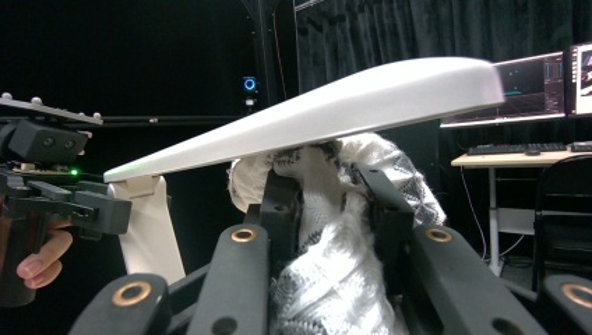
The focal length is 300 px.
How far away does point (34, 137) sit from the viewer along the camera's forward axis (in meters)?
0.241

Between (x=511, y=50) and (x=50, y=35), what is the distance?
7.318ft

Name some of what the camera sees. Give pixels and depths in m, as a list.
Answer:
- white knitted cloth (335, 236): 0.074 m

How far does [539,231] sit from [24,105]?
164.3cm

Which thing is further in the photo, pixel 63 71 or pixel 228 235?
pixel 63 71

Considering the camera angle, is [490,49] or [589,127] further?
[490,49]

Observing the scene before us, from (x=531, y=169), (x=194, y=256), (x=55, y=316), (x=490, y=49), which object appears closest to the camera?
(x=55, y=316)

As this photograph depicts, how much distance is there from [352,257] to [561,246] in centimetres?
154.9

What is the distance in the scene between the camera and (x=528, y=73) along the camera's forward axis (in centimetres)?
154.9

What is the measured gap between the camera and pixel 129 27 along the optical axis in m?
1.164

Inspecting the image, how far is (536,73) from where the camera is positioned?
1531mm

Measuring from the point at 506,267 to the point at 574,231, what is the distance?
0.591 metres

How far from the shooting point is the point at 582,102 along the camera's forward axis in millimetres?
1427

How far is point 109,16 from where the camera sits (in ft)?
3.630

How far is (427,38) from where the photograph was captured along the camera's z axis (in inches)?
79.57

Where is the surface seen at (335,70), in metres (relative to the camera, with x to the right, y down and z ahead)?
(0.325, -0.783, 2.454)

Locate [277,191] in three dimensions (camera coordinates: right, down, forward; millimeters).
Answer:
(-5, 7, 82)

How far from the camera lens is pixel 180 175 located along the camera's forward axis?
1.378m
